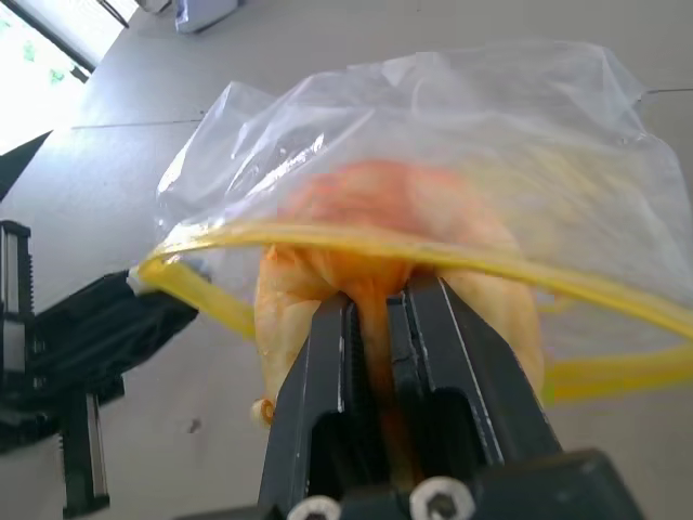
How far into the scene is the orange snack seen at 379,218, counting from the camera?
9.6 cm from the camera.
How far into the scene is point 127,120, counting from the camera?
47.9 cm from the camera.
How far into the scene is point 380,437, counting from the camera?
6.9 cm from the camera.
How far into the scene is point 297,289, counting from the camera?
9.9 cm from the camera.
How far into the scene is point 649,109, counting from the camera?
19.3 cm from the camera.
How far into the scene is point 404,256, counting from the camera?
8.8 cm from the camera.
